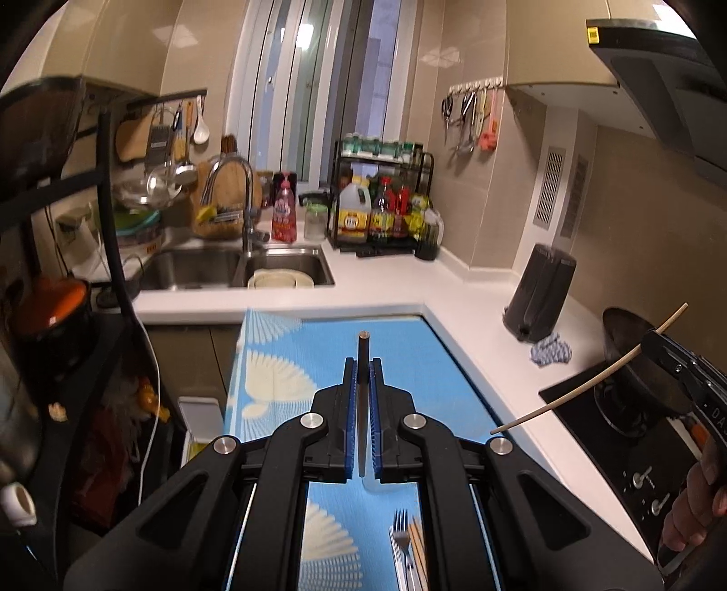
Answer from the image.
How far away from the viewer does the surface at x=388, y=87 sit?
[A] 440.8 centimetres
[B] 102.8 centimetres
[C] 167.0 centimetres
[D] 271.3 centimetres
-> [B]
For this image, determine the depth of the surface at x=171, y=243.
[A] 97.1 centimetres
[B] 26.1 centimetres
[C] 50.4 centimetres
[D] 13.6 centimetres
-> [A]
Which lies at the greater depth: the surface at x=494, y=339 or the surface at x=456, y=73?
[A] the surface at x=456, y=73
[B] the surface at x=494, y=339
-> [A]
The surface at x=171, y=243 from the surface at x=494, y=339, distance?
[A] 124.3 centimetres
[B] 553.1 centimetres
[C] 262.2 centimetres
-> [A]
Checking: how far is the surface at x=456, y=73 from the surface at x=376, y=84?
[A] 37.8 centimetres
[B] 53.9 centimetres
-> [A]
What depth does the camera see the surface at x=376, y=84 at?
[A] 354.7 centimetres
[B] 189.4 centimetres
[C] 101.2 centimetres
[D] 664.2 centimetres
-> [C]
